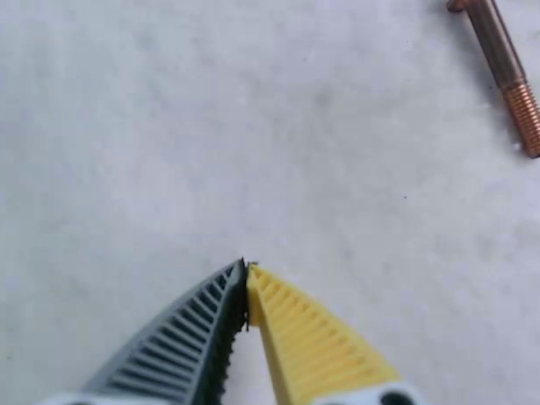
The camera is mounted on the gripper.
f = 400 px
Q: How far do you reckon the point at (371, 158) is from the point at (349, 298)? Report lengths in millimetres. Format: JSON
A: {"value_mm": 53}
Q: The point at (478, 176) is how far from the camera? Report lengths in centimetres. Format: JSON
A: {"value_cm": 14.9}
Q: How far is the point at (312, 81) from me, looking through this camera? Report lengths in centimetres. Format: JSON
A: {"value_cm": 15.8}
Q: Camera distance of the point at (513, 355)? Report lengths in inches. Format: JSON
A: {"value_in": 5.4}
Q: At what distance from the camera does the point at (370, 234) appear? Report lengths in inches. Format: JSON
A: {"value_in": 5.7}
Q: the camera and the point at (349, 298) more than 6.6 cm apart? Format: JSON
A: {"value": true}
